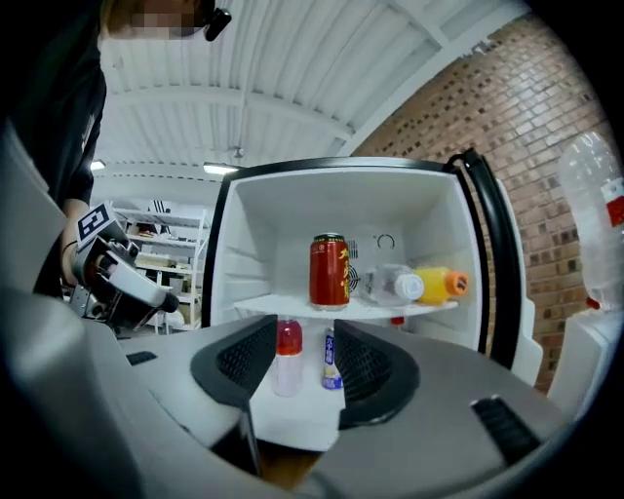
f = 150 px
what is distance of the yellow bottle at column 440, row 284 to the camera 162 mm
camera to the red can at column 330, row 271 distance pls 217 mm
Quick one: depth of the spot at column 250, row 250? 273 mm
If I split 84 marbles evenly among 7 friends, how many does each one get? Each friend gets 12 marbles.
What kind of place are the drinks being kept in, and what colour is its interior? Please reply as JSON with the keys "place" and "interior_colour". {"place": "small open fridge", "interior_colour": "white"}
Along the camera's viewing axis, how much farther is the spot at column 370, row 255 than the spot at column 339, row 180? 147 mm
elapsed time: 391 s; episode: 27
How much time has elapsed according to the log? 391 seconds
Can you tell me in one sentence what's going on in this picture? A gripper with black fingertips is in front of an open compartment holding a can and several bottles, while a person stands off to the left.
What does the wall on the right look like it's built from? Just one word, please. Brick
